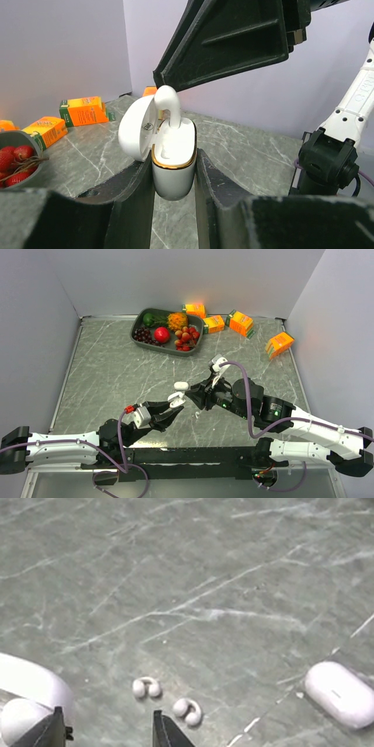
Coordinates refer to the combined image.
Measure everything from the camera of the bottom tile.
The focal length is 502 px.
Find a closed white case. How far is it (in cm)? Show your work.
Pixel: (342, 694)
Edge pixels: (328, 713), (357, 676)
Apparent span = √((357 − 328)² + (713 − 676)²) = 47 px
True span ≈ 4.0 cm
Distance = focal length × true span / apparent span = 502 × 4.0 / 47 = 42.7 cm
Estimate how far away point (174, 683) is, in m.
0.492
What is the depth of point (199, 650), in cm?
50.3
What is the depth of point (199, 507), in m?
0.588
